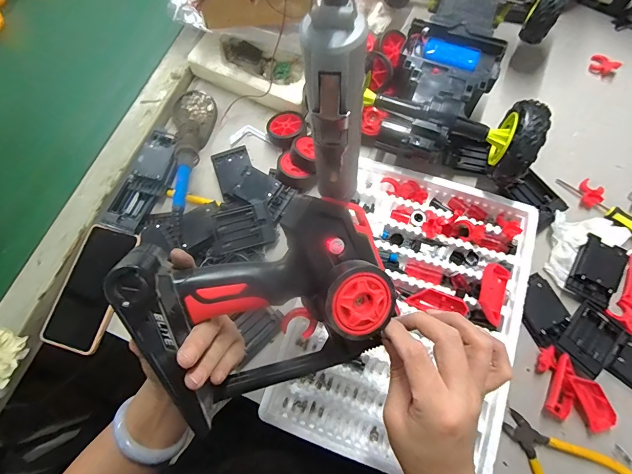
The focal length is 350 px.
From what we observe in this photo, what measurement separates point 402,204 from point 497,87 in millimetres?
264

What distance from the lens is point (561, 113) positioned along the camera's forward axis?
0.544 metres

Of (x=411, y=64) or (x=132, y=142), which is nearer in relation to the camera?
(x=411, y=64)

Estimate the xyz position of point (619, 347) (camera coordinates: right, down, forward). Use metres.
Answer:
(0.361, 0.131, 0.422)

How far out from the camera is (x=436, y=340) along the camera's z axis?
0.841 feet

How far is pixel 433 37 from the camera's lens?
1.585 ft

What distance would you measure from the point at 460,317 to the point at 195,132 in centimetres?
39.5

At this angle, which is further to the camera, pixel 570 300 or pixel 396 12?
pixel 396 12

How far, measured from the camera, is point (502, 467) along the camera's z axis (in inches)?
15.99

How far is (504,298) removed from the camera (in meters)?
0.427

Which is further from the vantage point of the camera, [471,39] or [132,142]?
[132,142]

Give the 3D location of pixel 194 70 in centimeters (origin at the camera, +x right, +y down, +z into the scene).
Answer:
(-19.4, -26.7, 56.8)

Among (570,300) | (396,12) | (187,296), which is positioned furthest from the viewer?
(396,12)

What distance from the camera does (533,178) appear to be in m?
0.505

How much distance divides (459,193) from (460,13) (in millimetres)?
245

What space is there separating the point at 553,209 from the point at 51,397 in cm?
87.7

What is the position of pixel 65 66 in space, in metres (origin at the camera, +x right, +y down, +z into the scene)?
(-0.410, -0.279, 0.582)

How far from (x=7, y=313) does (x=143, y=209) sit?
209 millimetres

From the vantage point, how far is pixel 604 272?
1.440 feet

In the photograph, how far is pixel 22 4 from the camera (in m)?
0.635

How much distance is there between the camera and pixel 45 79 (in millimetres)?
578

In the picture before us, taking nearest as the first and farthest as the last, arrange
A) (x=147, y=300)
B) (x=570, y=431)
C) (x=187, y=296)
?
(x=147, y=300), (x=187, y=296), (x=570, y=431)

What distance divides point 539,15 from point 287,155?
384mm
